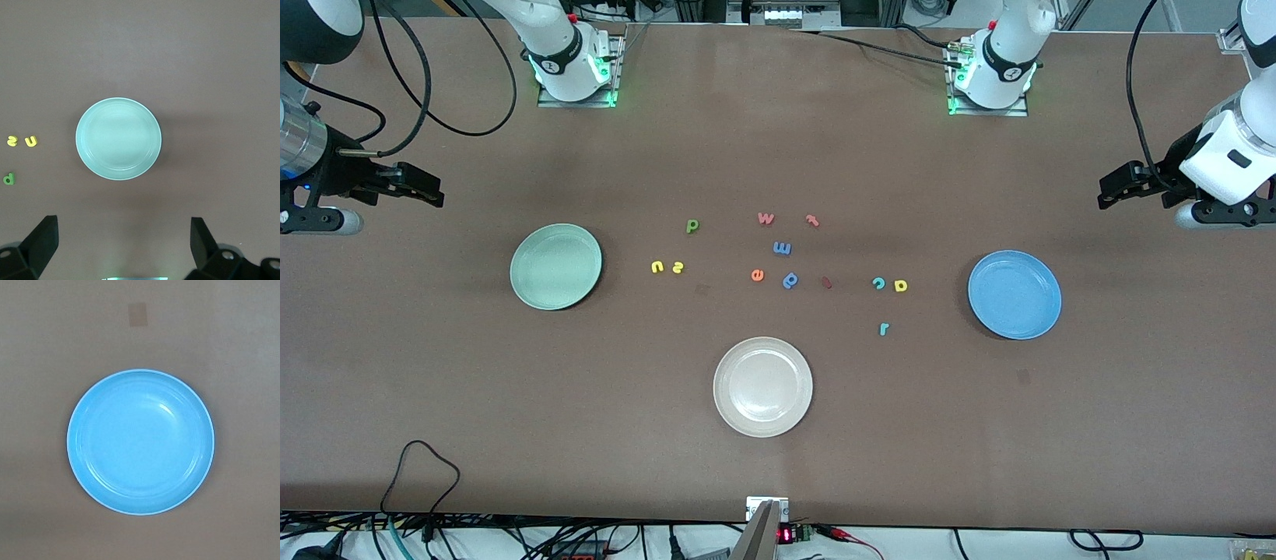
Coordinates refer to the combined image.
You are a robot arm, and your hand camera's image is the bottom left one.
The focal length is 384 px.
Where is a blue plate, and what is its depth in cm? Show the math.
Pixel: (140, 441)
Endpoints: (66, 441), (214, 441)
Apparent span = 214 - 66 = 148 px
Actual span ≈ 20.0 cm
Depth = focal length · actual span / apparent span = 384 · 20.0 / 148 = 51.9 cm
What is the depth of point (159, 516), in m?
0.560
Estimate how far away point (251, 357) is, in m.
0.520
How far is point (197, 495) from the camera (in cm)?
55.4
